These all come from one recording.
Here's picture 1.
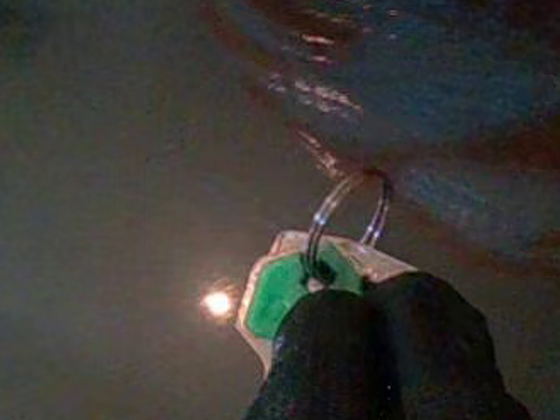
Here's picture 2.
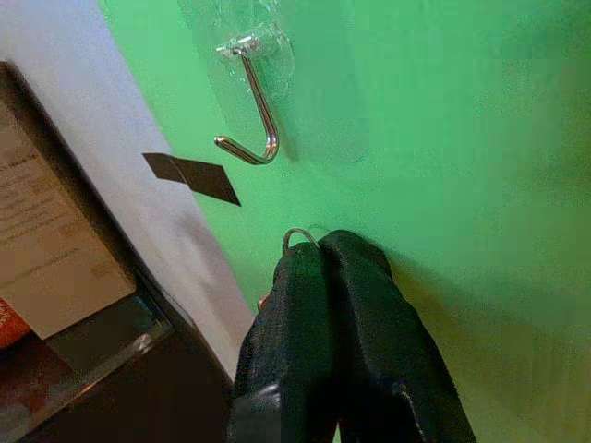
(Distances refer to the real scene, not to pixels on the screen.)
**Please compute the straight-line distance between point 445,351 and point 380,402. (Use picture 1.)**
0.009 meters

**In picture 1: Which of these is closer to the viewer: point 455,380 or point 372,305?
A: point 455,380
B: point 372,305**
A: point 455,380

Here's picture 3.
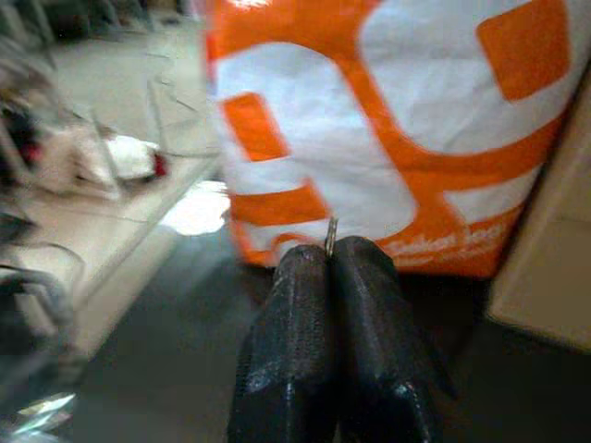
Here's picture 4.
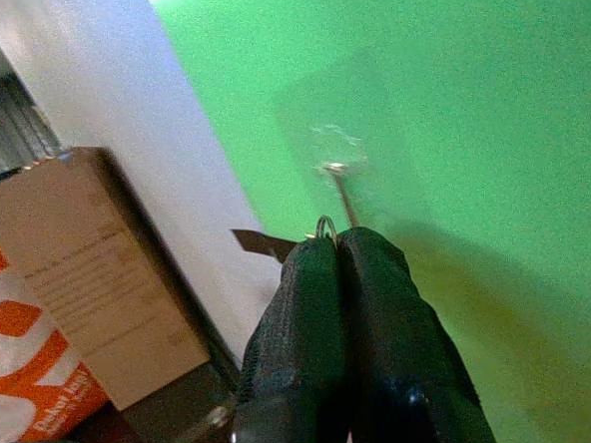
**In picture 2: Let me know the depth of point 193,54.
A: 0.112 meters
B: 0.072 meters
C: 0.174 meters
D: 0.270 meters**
A: 0.112 meters

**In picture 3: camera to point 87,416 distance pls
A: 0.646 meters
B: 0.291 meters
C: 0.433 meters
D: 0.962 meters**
B: 0.291 meters

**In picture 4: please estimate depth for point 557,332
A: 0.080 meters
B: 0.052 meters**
A: 0.080 meters

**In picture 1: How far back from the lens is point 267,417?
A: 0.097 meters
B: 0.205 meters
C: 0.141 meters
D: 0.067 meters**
D: 0.067 meters

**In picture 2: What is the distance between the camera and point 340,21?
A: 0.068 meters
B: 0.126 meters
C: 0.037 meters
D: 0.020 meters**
A: 0.068 meters

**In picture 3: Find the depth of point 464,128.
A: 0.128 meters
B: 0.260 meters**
B: 0.260 meters

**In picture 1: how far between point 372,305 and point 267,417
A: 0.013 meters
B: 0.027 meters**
B: 0.027 meters

